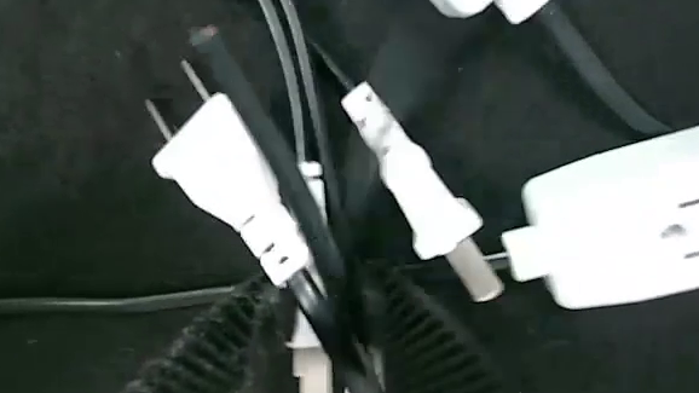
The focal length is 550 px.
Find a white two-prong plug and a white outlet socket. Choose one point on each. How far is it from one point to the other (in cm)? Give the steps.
White two-prong plug: pixel (220, 175), depth ≈ 11.1 cm
White outlet socket: pixel (637, 219), depth ≈ 11.3 cm
Difference in the image plane ≈ 8.6 cm
Depth difference = 11.3 - 11.1 = 0.2 cm
Total distance = √(difference in the image plane² + depth difference²) = √(8.6² + 0.2²) = 8.6 cm
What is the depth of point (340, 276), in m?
0.121
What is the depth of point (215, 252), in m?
0.138
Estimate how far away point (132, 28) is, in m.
0.122
